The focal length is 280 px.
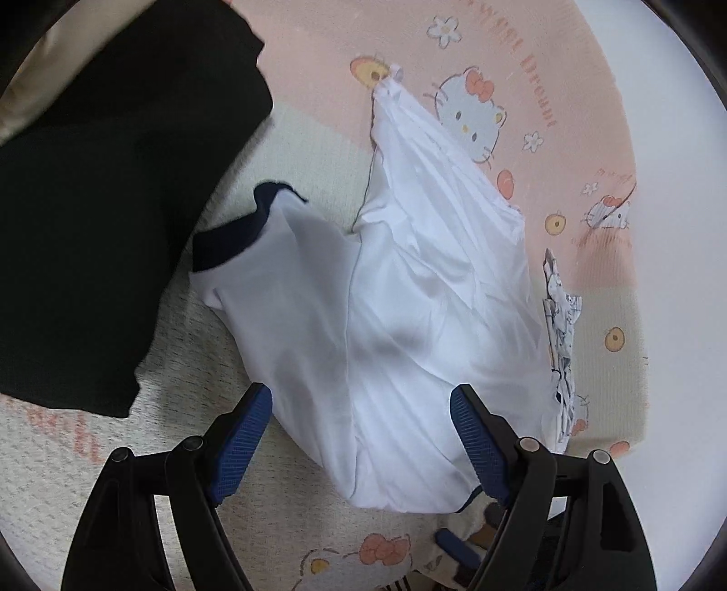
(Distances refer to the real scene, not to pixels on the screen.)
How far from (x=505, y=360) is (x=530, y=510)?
315mm

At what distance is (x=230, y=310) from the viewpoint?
14.3 centimetres

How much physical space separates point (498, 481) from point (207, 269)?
163mm

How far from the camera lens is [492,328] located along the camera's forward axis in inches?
12.42

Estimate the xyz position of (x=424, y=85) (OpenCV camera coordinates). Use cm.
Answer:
(9.5, -33.5, 31.5)

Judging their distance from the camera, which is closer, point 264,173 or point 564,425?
point 264,173

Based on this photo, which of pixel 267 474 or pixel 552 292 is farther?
pixel 552 292

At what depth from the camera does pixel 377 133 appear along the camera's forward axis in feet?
0.860

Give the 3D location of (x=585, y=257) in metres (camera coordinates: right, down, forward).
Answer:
(0.606, -0.132, 0.563)

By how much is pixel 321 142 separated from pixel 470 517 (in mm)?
416

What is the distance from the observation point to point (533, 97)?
0.330 metres

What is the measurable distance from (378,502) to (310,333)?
5.22 inches

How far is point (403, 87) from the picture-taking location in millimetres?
307

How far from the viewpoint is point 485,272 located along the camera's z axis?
337 millimetres

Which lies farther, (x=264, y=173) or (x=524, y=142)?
(x=524, y=142)

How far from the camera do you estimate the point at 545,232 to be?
565 mm

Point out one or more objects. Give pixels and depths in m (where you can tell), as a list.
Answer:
- small printed cloth [561,341]: 0.501 m
- white T-shirt [409,282]: 0.233 m
- Hello Kitty bed sheet [522,54]
- black garment [113,204]

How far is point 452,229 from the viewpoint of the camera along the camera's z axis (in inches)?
12.04
